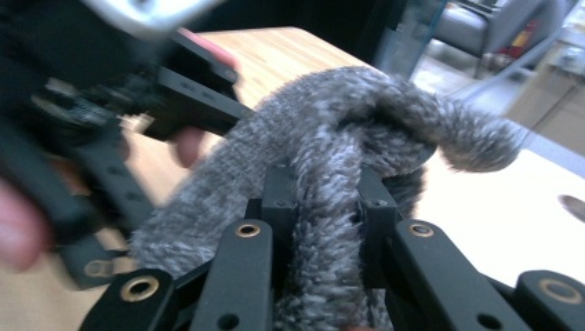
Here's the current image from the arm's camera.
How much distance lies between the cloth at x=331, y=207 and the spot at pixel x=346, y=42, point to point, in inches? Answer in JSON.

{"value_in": 56.3}

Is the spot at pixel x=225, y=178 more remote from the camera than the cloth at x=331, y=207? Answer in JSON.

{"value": true}

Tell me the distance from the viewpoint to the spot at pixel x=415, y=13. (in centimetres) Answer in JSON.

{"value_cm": 163.8}

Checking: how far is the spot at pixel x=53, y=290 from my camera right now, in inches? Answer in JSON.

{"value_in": 6.5}

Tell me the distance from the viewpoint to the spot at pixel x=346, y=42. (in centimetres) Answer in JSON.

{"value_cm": 136.2}

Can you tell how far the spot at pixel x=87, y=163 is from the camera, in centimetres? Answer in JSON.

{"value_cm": 9.6}

